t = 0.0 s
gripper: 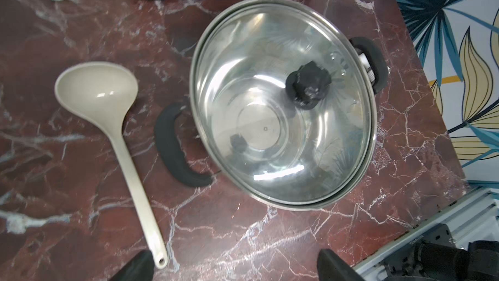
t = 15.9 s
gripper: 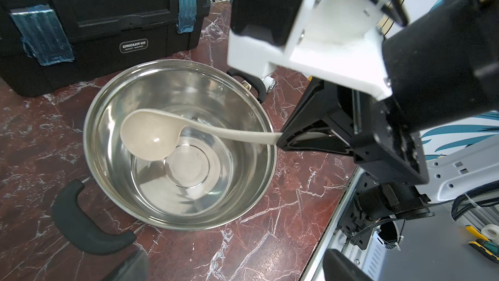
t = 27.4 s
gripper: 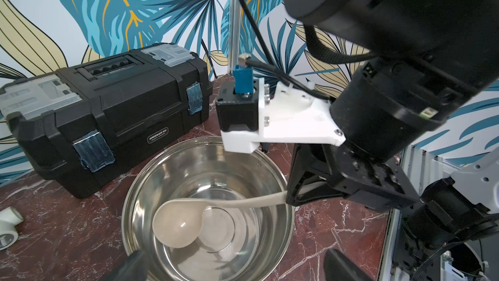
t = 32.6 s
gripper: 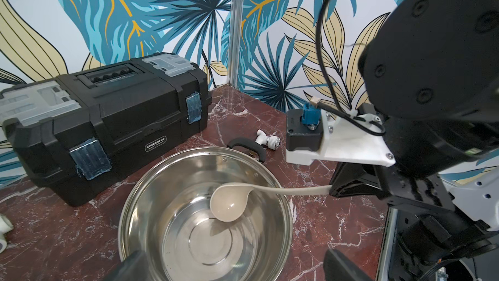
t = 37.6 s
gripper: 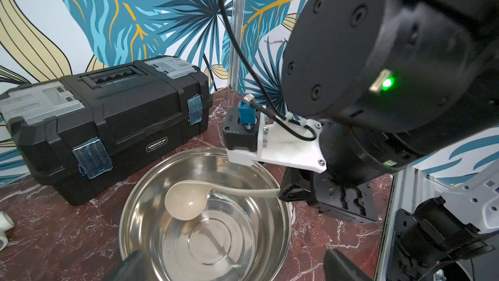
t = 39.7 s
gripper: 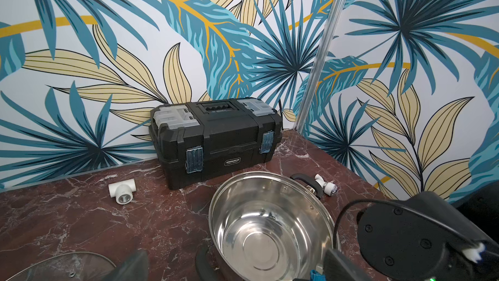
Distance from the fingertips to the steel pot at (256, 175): 38.2cm.
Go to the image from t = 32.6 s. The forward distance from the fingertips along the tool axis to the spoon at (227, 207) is 23.3cm.
